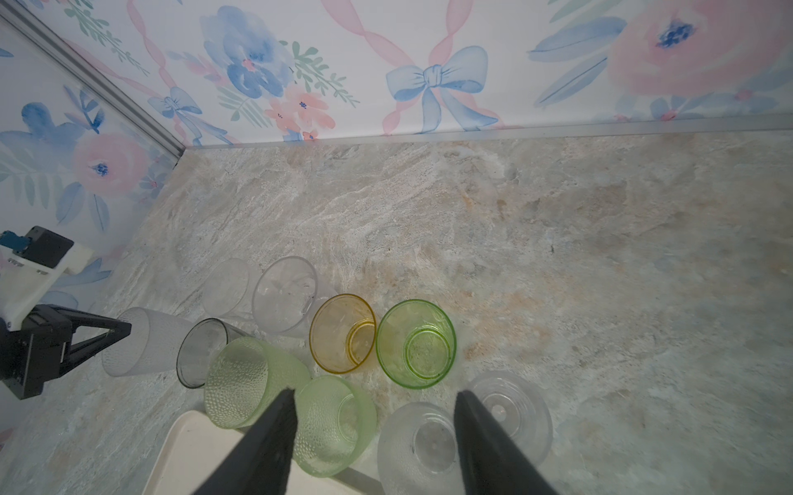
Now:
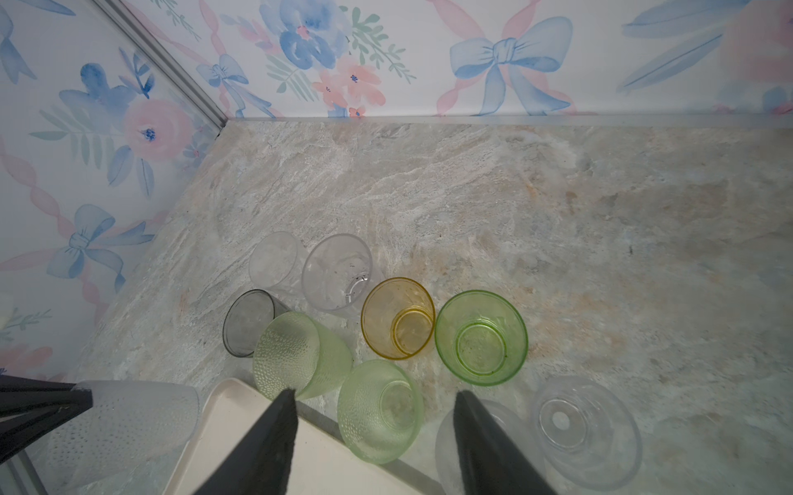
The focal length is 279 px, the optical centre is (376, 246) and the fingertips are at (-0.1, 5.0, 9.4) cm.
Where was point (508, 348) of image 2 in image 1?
[451, 350]
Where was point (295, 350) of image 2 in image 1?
[251, 375]
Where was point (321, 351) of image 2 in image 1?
[270, 373]
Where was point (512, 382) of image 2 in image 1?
[456, 382]
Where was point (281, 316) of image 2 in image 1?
[232, 343]
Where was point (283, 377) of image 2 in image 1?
[239, 403]
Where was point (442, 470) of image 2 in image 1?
[385, 473]
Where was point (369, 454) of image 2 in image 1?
[320, 469]
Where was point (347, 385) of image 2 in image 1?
[299, 404]
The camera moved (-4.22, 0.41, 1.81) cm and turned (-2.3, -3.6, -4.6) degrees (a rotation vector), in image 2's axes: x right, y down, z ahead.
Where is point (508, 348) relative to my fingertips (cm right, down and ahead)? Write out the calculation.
In image 1: (451, 350)
Lens distortion: small
With the camera's turn undone = (451, 350) rotated by (2.3, 3.6, 4.6) degrees = (461, 346)
Parallax in x = 461 - 508 = -47 px
Pixels from centre = 461 - 376 = 85 px
Depth = (focal length * move right - pixels from centre * move ahead) / parallax = (279 * (-4.22) - 85 * 1.81) / (-47) = (-1177.38 - 153.85) / (-47) = -1331.23 / (-47) = 28.3 cm
Right of the camera ~ 13.5 cm
Down from the camera ~ 9.8 cm
Offset = (right, down, depth) - fingertips = (13.5, 9.8, 28.3) - (-0.1, 5.0, 9.4) = (13.6, 4.8, 18.9) cm
Between the fingers? no
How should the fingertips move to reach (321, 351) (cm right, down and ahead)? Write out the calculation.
In image 1: (270, 373)
Lens distortion: small
With the camera's turn undone = (270, 373) rotated by (2.3, 3.6, 4.6) degrees = (282, 349)
Parallax in x = 282 - 321 = -39 px
Pixels from centre = 282 - 376 = -94 px
Depth = (focal length * move right - pixels from centre * move ahead) / parallax = (279 * (-4.22) - (-94) * 1.81) / (-39) = (-1177.38 - (-170.14)) / (-39) = -1007.24 / (-39) = 25.8 cm
Right of the camera ~ -5.1 cm
Down from the camera ~ 9.1 cm
Offset = (right, down, depth) - fingertips = (-5.1, 9.1, 25.8) - (-0.1, 5.0, 9.4) = (-5.0, 4.1, 16.4) cm
Between the fingers? no
